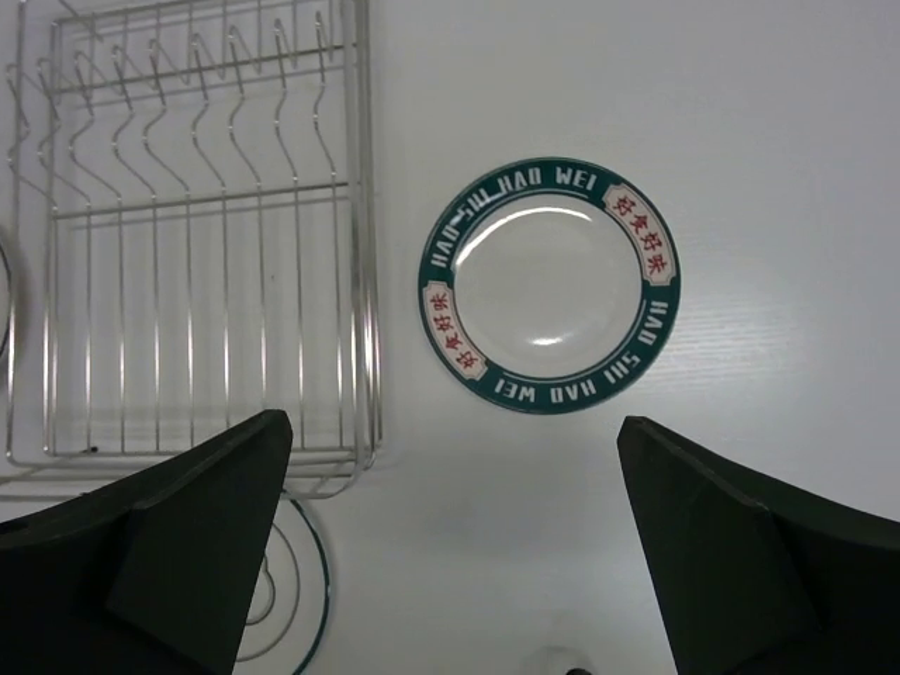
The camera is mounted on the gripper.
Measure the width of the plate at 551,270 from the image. 18.4 cm
